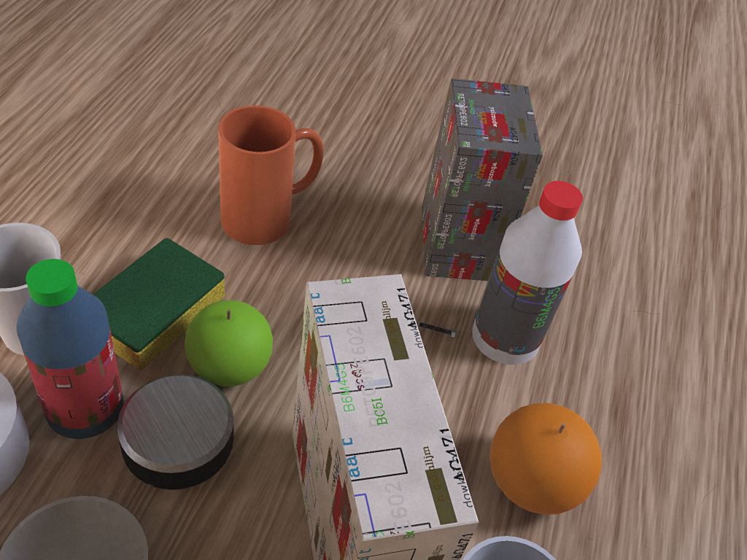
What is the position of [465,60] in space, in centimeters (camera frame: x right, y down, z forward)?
(11.6, -27.8, 103.7)

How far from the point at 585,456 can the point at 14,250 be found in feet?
1.54

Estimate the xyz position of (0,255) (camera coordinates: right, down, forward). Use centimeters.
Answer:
(-29.6, -1.9, 65.1)

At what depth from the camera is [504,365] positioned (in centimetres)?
72.7

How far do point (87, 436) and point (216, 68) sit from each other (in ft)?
1.63

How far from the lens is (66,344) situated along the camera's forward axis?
549 mm

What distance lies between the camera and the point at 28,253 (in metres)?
0.66

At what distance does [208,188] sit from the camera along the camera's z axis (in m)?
0.83

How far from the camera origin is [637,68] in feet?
3.52

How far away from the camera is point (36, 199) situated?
790mm

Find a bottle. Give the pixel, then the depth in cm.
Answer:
(69, 352), 55.1 cm

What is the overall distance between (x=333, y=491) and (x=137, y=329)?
264 millimetres

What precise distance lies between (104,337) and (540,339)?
1.190ft

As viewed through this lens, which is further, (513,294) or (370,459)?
(513,294)

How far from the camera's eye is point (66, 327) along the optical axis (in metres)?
0.55

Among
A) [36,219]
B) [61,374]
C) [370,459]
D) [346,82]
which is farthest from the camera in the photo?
[346,82]

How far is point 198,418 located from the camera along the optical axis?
0.61 meters

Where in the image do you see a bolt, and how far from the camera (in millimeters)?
(439, 329), 739 millimeters

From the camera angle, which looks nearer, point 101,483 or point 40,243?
point 101,483
